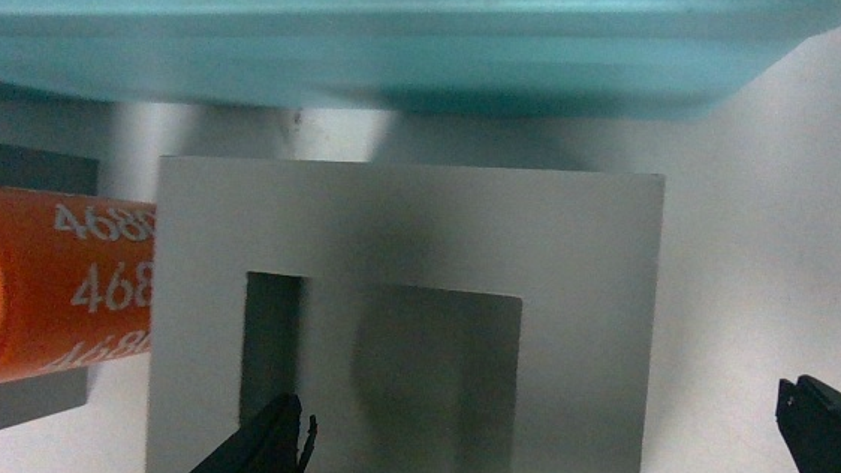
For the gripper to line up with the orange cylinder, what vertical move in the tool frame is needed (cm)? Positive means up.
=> 0.3
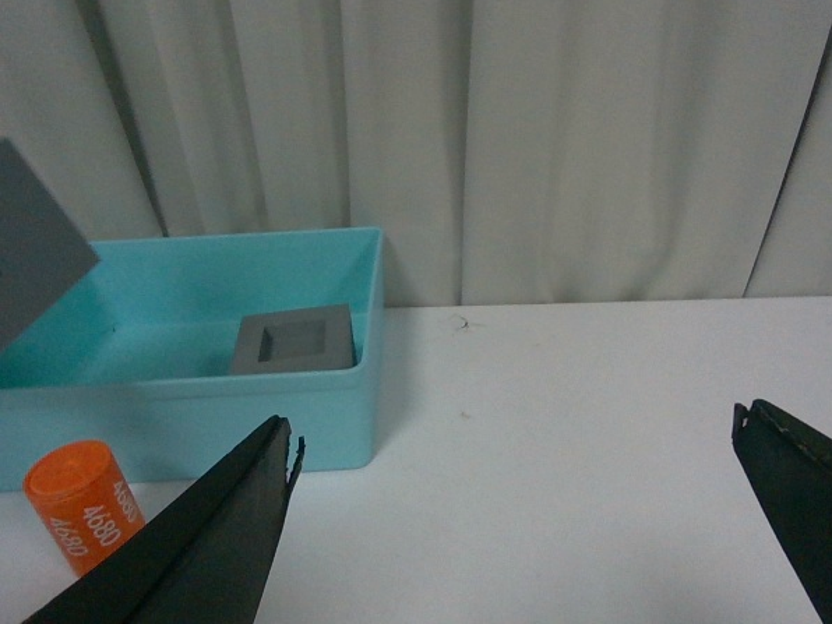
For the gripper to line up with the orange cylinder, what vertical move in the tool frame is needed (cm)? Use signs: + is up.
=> -18.4
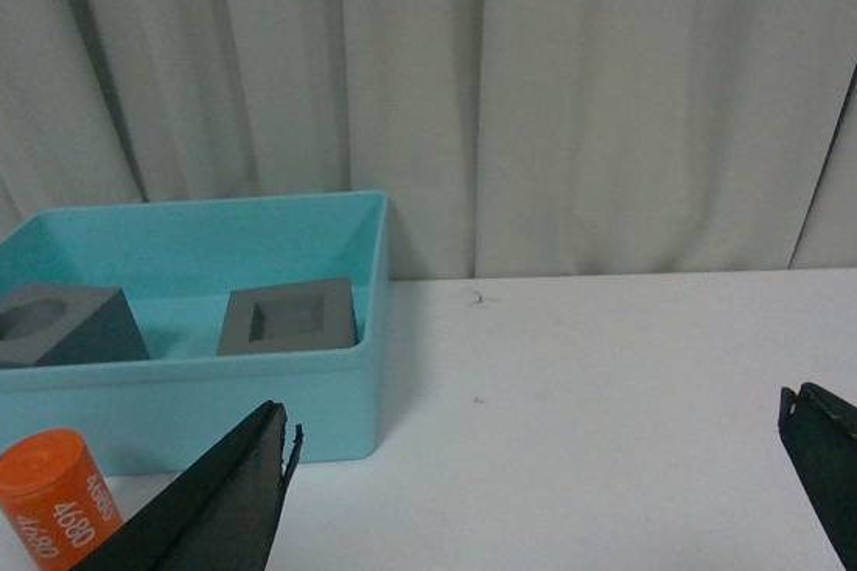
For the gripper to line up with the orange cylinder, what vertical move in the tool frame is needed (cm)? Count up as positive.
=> -18.5
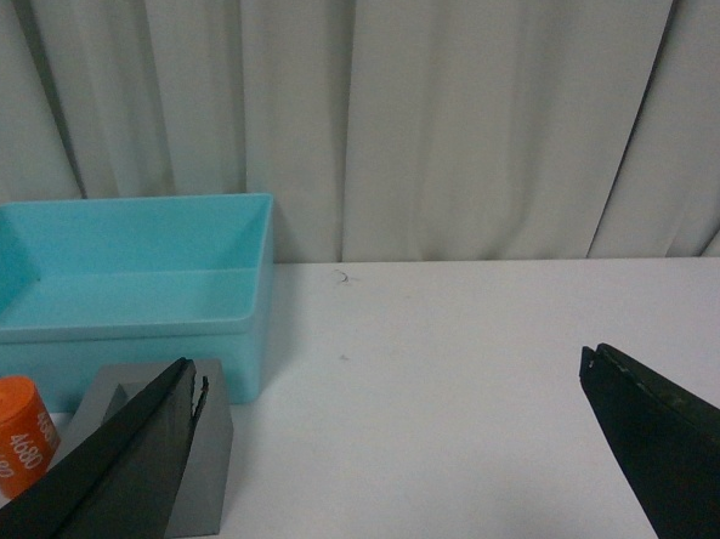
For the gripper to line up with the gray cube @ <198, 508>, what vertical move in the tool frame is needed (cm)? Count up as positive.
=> -22.4
